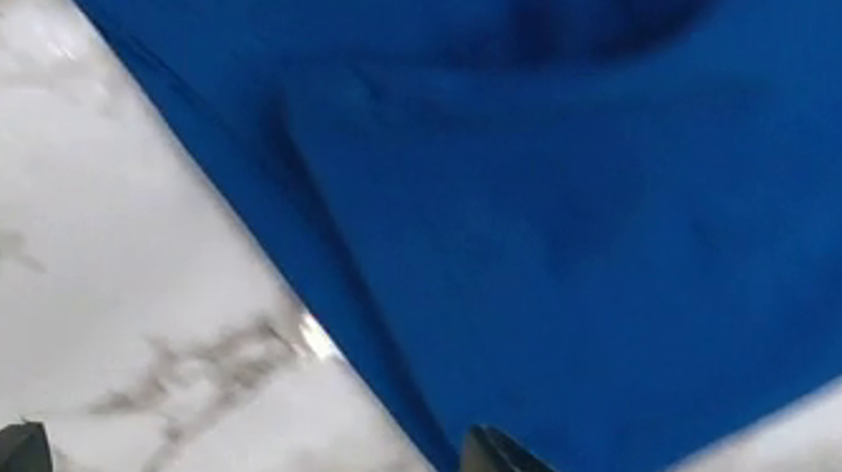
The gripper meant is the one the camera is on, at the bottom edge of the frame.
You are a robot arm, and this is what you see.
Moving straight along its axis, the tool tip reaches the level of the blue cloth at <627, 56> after 4.0 in.
